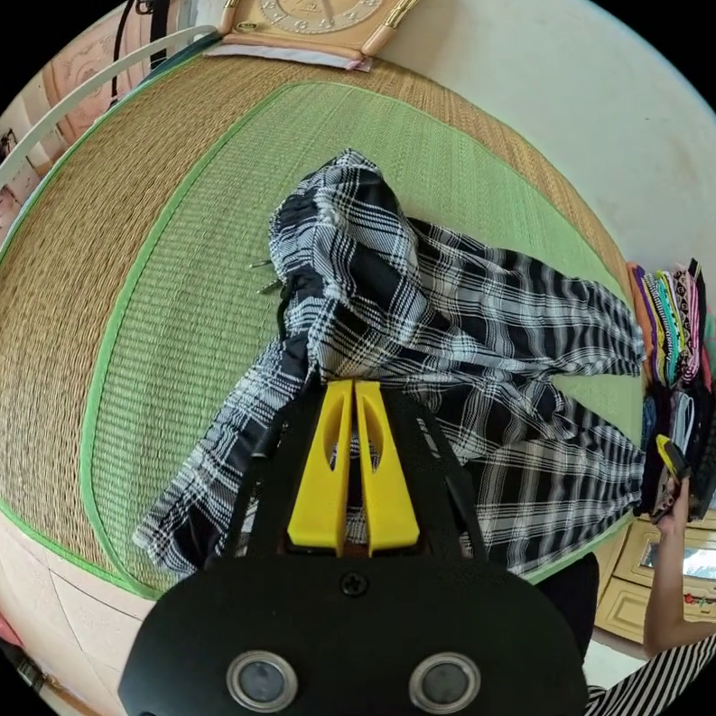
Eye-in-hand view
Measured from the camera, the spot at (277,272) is 182 millimetres away.
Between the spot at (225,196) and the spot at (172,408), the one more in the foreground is the spot at (172,408).
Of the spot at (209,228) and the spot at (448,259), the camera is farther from the spot at (448,259).
